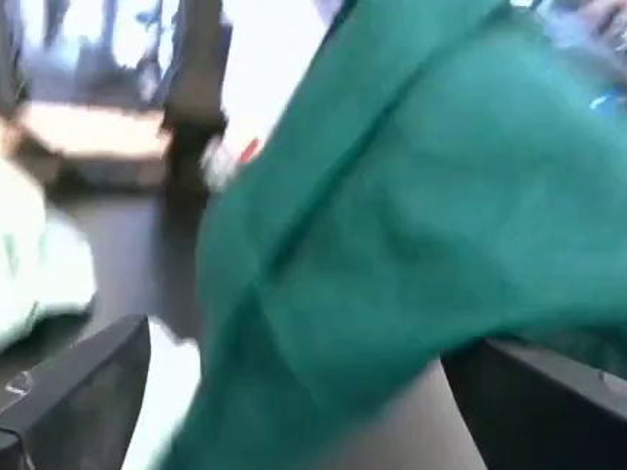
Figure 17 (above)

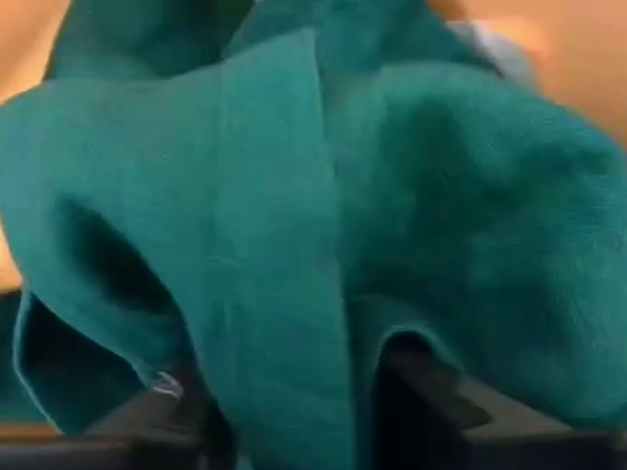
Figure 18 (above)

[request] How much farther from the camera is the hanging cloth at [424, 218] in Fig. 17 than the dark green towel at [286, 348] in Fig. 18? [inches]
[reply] 0.9
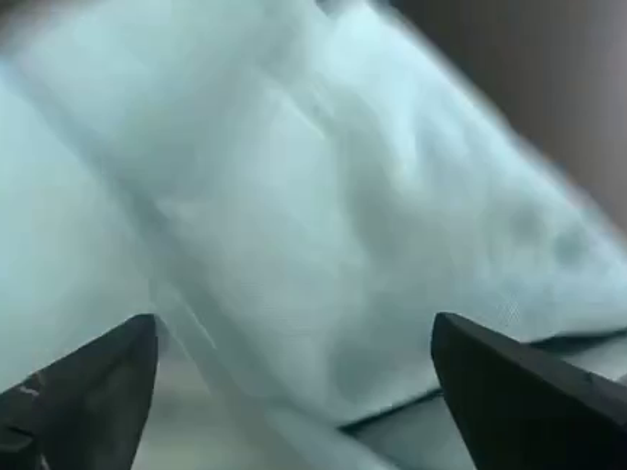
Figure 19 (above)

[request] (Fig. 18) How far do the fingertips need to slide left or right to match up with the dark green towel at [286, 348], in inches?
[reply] left: 0.3
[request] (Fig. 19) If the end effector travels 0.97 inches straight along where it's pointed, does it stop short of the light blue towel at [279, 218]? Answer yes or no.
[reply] Yes.
